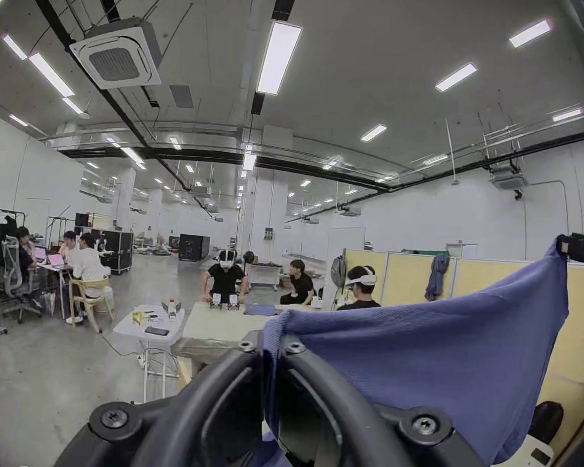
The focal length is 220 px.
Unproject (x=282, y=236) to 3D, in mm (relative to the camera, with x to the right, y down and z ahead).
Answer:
(-280, 88, 6666)

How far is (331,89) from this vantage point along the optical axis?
4.67 meters

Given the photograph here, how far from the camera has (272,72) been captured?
2091 mm

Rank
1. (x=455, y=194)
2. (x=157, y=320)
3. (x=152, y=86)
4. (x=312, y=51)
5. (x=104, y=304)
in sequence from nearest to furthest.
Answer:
(x=157, y=320), (x=104, y=304), (x=312, y=51), (x=152, y=86), (x=455, y=194)

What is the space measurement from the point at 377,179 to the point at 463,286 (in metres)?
7.52

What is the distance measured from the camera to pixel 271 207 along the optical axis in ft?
21.63

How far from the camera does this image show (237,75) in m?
4.17

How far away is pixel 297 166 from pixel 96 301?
573.7cm

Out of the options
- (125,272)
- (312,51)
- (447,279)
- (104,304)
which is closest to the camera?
(447,279)

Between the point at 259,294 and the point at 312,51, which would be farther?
the point at 259,294

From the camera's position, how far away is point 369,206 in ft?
33.27

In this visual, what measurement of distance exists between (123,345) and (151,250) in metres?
6.16

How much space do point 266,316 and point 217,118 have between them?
20.391 ft

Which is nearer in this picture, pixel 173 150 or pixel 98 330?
pixel 98 330

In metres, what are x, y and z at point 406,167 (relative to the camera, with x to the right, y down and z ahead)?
(4.977, -2.867, 8.346)

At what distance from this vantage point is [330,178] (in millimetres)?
6569

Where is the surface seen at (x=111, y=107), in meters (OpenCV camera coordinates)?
(-5.501, -3.988, 4.365)

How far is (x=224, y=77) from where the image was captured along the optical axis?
4202mm

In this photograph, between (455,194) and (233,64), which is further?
(455,194)

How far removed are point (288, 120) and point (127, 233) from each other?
6.07 m

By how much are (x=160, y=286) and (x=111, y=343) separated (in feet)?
10.45

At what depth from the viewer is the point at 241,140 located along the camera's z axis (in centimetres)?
561.9

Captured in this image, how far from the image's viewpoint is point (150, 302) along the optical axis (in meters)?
3.46
